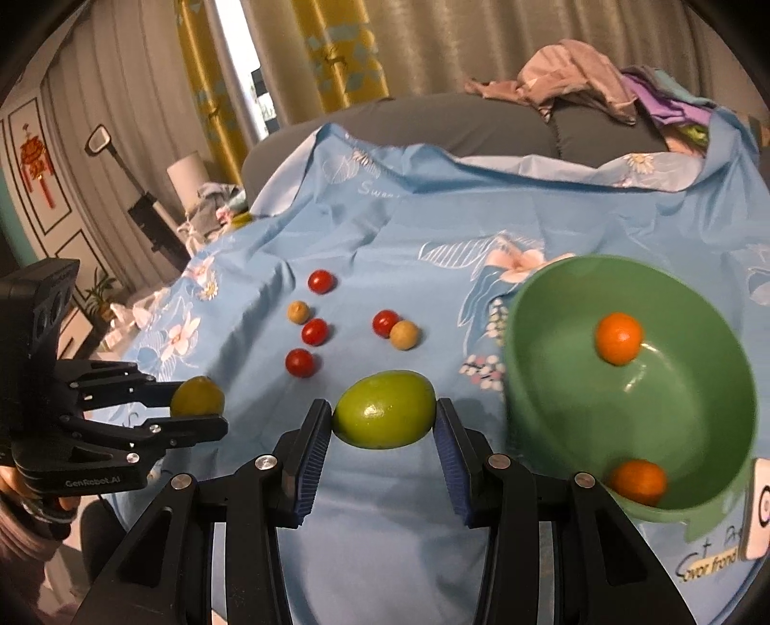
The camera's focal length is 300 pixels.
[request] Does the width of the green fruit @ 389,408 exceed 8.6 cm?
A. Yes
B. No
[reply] B
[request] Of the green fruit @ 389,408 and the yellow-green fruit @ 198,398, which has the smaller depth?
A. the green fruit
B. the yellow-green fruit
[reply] A
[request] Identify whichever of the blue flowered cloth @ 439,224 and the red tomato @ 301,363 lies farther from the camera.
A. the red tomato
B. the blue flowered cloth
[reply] B
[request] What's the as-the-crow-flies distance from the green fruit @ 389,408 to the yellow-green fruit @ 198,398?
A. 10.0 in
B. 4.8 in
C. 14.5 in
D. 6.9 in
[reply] B
